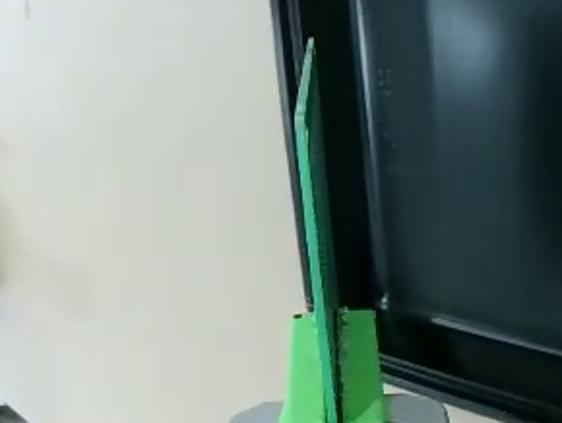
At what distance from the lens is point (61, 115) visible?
1.378 feet

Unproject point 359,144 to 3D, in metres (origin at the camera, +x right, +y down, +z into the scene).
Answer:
(0.028, -0.024, 0.250)

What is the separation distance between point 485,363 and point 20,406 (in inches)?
23.93

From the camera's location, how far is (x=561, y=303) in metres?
0.214

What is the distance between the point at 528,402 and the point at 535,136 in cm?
8.4

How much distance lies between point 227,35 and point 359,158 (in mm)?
85

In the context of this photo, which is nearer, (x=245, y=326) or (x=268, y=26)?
(x=268, y=26)

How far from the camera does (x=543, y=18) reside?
189mm

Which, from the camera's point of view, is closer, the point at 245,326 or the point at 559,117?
the point at 559,117

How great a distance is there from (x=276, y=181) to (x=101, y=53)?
0.140 metres

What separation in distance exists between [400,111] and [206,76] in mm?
106

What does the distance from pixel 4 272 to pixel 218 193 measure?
341mm

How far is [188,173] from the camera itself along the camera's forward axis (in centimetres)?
34.0

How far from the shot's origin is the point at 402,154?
242mm

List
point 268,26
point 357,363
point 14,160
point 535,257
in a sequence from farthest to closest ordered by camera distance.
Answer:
point 14,160, point 268,26, point 535,257, point 357,363

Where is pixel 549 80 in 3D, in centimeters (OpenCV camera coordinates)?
(7.9, -3.9, 19.5)

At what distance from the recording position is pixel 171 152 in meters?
0.344

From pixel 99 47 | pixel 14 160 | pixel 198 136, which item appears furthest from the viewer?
pixel 14 160

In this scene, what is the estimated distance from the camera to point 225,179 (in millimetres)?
321

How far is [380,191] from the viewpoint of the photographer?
25.4 centimetres

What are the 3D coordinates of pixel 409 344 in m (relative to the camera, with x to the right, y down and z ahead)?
(0.046, 0.048, 0.247)

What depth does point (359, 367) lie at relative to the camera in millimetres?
130
